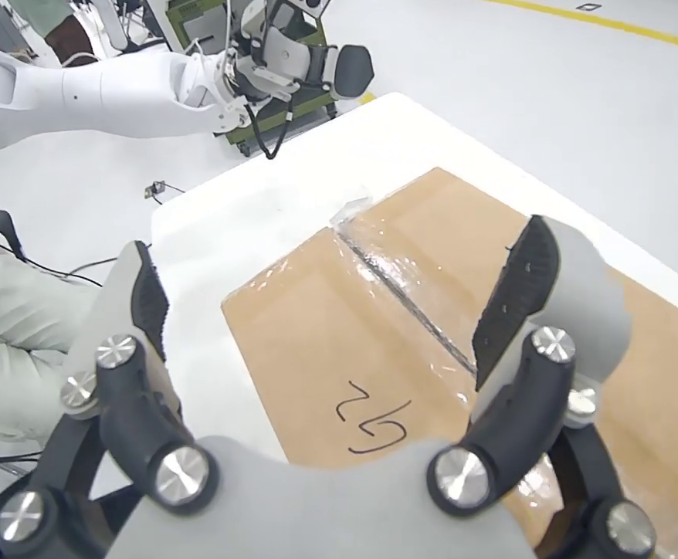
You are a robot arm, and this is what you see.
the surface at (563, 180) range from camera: 1.290 m
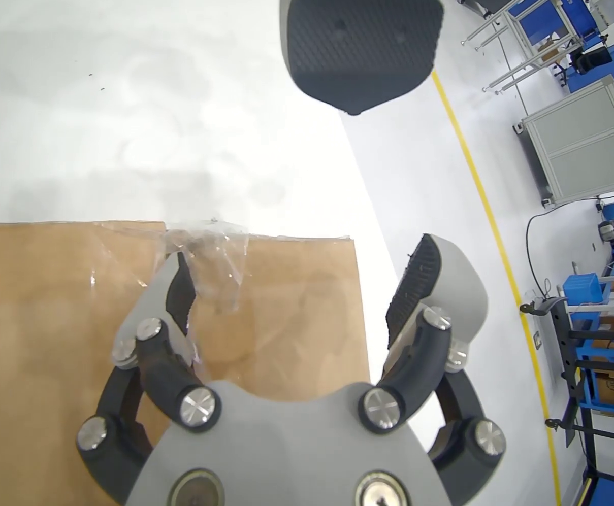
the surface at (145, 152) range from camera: 0.275 m
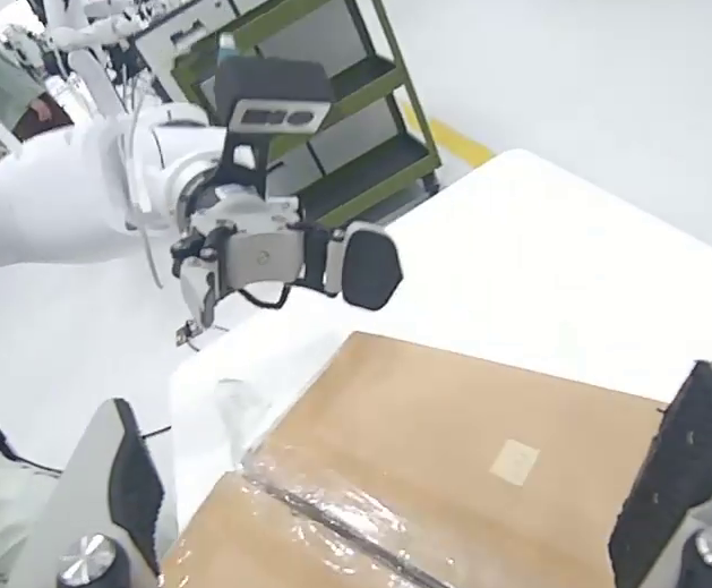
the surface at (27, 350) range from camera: 2.738 m
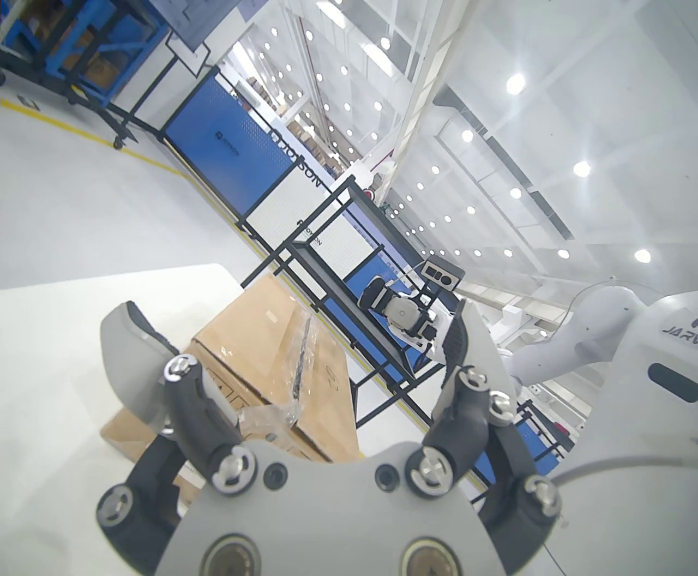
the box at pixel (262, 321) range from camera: 0.345 m
